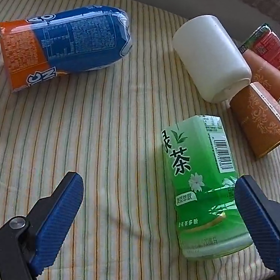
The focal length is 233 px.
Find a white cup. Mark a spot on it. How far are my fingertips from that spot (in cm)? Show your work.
Where the fingertips would meet: at (155, 176), depth: about 13.1 cm
White cup: at (212, 58), depth: about 25.6 cm
Forward = object depth - fingertip depth = 25.6 - 13.1 = 12.5 cm
Right of the fingertips: about 6.5 cm
Down from the fingertips: about -10.0 cm
Total distance = sqrt(forward^2 + right^2 + down^2) = sqrt(12.5^2 + 6.5^2 + (-10.0)^2) = 17.3 cm
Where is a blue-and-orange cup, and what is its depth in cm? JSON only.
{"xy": [66, 47], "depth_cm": 17.9}
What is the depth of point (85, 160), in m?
0.192
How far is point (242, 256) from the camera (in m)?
0.207
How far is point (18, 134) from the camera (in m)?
0.175
